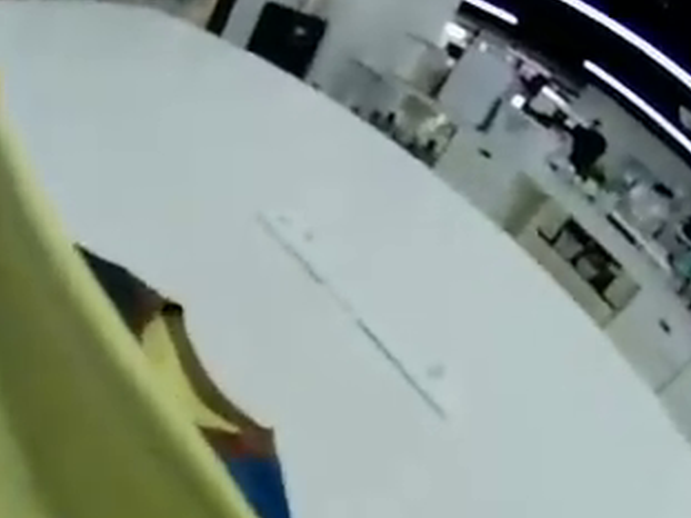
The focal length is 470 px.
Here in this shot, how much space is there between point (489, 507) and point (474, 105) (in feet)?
7.56

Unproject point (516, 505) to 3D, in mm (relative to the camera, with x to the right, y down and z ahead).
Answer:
(155, 199, 341)

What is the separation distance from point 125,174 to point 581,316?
800 mm

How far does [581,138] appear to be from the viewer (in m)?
5.53

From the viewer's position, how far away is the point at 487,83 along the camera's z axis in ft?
7.37

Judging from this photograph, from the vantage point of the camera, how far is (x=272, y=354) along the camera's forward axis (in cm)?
34.4

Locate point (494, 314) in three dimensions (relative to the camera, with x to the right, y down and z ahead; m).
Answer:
(0.200, 0.066, 0.603)

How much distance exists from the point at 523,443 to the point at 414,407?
5.39 inches

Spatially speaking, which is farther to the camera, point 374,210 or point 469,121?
point 469,121

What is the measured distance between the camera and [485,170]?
7.459ft

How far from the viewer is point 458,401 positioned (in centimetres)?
41.2

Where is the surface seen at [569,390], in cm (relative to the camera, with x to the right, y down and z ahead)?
(30.6, 15.6, 56.0)

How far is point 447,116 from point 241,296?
87.69 inches

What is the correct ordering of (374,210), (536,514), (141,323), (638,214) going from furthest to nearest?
(638,214)
(374,210)
(536,514)
(141,323)

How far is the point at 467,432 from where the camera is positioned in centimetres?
38.3

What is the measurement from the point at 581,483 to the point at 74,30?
1362 millimetres

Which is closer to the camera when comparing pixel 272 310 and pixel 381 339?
pixel 272 310

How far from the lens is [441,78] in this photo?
257.0cm

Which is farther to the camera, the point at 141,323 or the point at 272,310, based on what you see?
the point at 272,310

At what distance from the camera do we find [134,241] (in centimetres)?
37.8

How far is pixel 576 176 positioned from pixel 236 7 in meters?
3.72

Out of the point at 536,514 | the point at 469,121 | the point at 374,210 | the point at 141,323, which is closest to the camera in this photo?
the point at 141,323

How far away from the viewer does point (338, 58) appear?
8.869 feet
